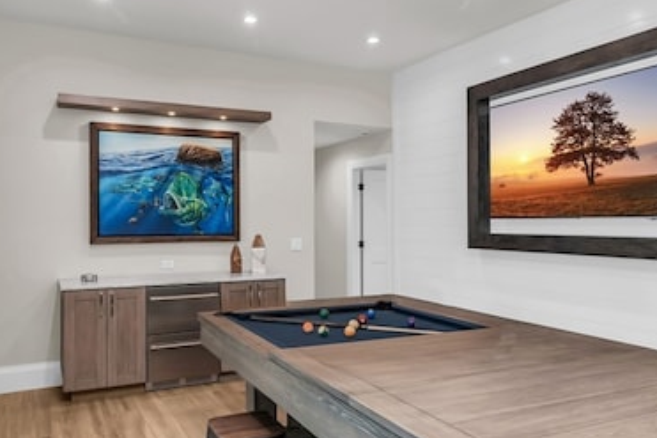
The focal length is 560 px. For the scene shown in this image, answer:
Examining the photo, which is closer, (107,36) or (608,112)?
(608,112)

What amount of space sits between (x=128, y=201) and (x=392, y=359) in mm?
3371

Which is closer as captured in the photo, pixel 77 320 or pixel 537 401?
pixel 537 401

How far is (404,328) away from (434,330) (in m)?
0.15

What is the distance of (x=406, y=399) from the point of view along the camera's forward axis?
1.53 meters

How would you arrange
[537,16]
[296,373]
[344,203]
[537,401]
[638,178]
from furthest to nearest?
[344,203] > [537,16] > [638,178] > [296,373] > [537,401]

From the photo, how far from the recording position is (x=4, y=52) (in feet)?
14.0

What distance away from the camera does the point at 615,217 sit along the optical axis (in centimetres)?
384

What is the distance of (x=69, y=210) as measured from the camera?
14.8 feet

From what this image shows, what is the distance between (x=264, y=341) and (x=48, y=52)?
3393 millimetres

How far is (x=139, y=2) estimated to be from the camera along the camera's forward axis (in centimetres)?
402

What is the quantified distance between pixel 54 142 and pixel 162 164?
88 centimetres

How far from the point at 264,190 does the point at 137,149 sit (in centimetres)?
123

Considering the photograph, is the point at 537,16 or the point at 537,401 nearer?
the point at 537,401

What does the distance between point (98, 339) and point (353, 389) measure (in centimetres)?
306

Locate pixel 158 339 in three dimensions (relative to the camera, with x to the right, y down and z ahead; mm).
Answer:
(-1328, 941, 4267)

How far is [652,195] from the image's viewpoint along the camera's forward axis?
360cm

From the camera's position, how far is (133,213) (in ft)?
15.5

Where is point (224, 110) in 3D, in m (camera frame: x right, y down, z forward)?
(-0.93, -0.95, 4.90)

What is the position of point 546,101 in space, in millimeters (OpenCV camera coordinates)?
(1644, -882, 4339)

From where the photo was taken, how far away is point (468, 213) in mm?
4976

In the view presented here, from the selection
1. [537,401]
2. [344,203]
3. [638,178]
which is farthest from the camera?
[344,203]

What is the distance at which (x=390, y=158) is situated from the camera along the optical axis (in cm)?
609
